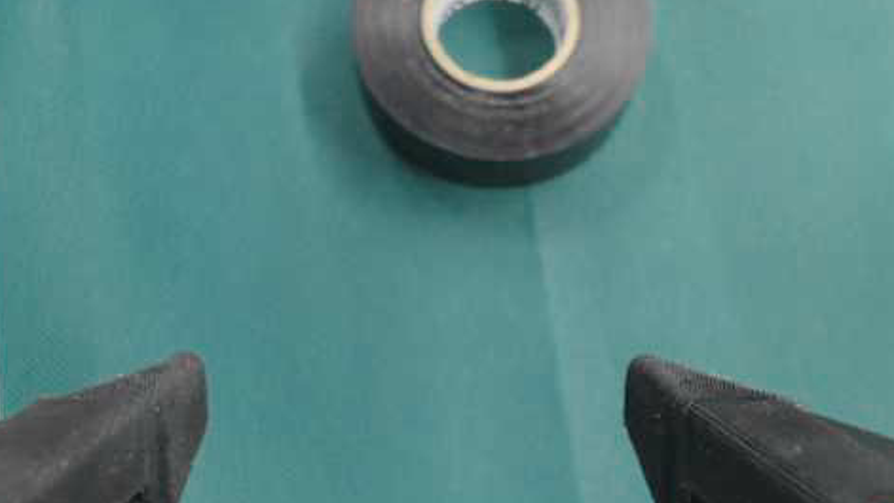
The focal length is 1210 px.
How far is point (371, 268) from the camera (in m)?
0.288
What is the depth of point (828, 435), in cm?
12.1
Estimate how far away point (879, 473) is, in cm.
10.9
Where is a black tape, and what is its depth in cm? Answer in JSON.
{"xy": [467, 133], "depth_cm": 27.7}
